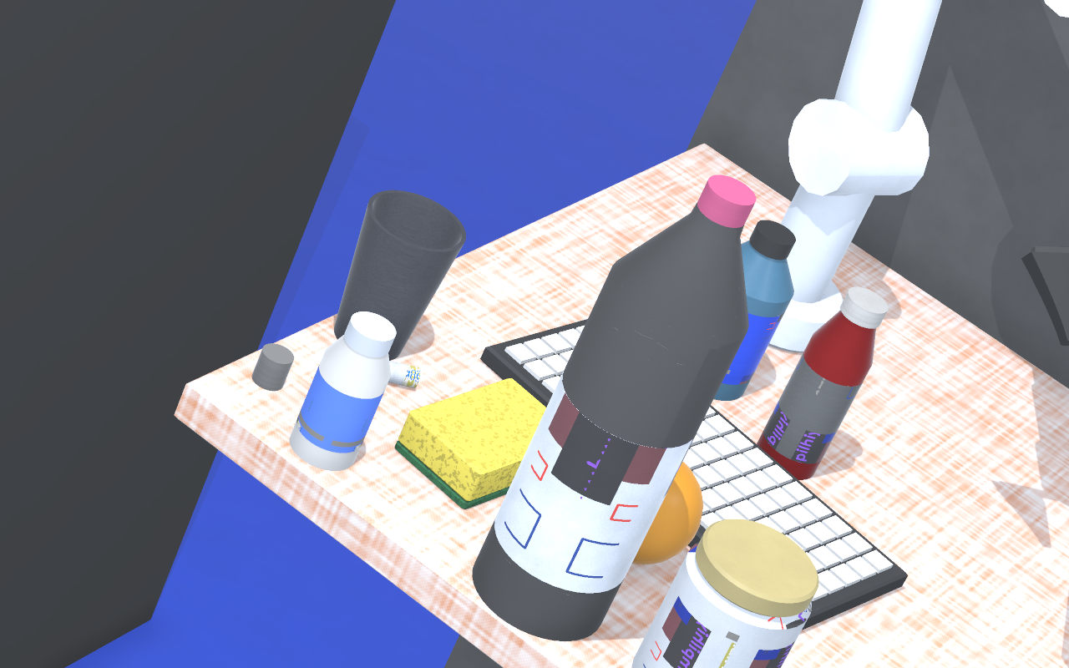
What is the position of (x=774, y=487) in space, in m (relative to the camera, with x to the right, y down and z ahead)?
(0.164, 0.105, 2.035)

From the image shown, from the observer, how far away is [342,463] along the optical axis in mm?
1886

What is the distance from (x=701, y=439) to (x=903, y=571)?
0.541ft

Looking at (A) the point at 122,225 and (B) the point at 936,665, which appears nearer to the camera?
(B) the point at 936,665

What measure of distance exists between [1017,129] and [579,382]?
681 millimetres

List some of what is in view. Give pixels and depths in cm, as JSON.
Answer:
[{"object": "cylinder", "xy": [272, 366], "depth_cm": 192.2}, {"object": "bottle", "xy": [620, 422], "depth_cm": 173.9}]

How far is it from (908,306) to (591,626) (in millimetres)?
615

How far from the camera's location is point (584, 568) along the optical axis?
1.79 metres

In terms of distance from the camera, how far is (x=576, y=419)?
5.754 ft

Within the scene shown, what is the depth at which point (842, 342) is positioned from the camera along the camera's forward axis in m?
2.03

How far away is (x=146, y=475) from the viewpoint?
2.77 m

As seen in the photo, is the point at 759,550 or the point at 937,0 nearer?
the point at 759,550

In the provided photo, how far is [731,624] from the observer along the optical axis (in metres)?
1.75

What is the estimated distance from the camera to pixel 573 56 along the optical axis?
4.38 meters

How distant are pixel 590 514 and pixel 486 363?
0.30 meters

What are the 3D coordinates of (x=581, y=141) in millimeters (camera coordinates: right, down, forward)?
(66, -270, 4169)

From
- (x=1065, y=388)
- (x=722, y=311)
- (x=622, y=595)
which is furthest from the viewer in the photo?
(x=1065, y=388)

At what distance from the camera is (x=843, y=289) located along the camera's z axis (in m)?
2.34
